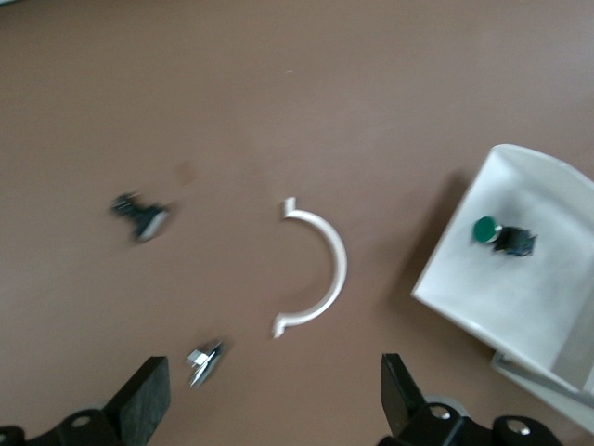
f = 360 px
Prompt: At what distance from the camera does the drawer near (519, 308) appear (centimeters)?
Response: approx. 57.3 cm

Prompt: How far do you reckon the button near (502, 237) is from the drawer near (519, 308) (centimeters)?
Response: approx. 13.6 cm

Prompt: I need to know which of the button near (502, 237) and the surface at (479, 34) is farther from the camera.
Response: the surface at (479, 34)

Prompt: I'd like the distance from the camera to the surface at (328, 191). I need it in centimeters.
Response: approx. 54.5 cm

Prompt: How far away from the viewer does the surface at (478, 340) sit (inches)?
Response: approx. 23.1 in

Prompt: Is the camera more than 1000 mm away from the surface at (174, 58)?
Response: no

